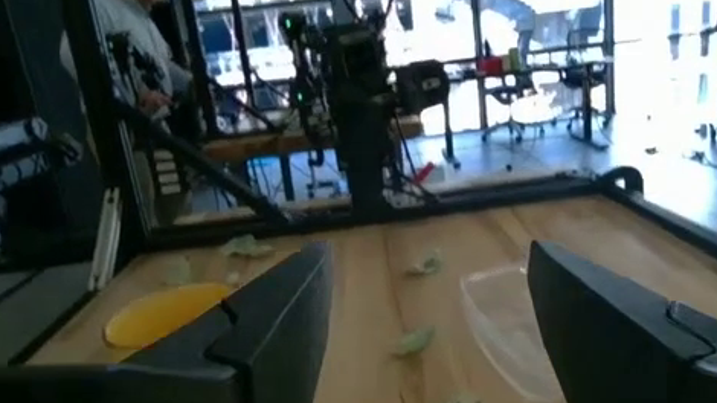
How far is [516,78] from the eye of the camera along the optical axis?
14.594 feet

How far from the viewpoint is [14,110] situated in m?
3.568

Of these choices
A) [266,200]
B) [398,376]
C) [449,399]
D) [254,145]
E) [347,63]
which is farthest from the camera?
[254,145]

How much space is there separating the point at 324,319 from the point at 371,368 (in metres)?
0.349

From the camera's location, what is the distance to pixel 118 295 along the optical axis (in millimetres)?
645

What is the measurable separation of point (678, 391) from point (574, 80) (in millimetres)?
4907

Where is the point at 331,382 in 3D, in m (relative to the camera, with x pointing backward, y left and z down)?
(-0.415, 0.021, 0.148)

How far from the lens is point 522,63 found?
4493mm

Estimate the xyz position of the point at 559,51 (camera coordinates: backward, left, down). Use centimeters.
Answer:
(-450.2, -189.4, -141.8)

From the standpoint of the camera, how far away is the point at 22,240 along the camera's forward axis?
0.845m

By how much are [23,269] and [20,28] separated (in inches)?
137.77

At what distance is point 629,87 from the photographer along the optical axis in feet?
14.499

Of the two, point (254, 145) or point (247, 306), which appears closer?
point (247, 306)

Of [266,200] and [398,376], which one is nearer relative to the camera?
[398,376]

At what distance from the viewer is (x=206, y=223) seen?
2.668ft

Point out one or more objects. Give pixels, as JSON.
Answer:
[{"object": "person", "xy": [139, 2]}]

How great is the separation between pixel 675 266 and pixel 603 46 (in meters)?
4.671

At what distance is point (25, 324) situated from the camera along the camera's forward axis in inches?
23.74
